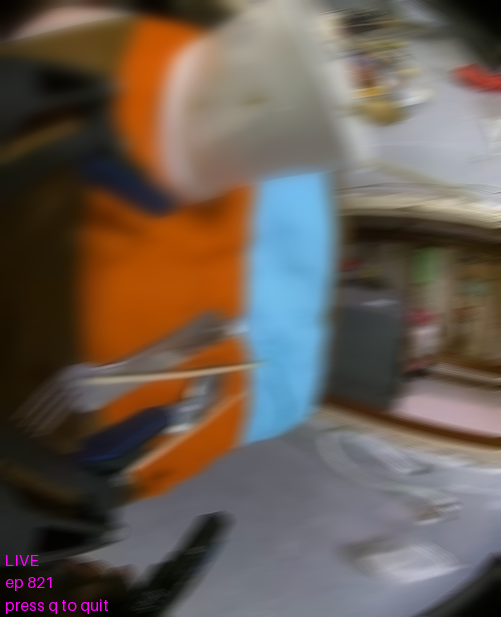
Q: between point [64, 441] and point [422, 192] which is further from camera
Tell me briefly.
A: Point [422, 192].
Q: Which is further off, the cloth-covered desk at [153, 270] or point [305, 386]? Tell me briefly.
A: Point [305, 386] is farther.
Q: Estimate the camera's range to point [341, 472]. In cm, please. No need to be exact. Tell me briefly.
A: That's 59 centimetres.
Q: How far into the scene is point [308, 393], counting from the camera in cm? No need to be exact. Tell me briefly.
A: Approximately 33 centimetres.
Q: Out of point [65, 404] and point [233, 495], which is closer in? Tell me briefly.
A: Point [65, 404] is in front.
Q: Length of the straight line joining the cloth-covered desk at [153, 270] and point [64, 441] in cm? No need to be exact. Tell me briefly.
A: Approximately 14 centimetres.
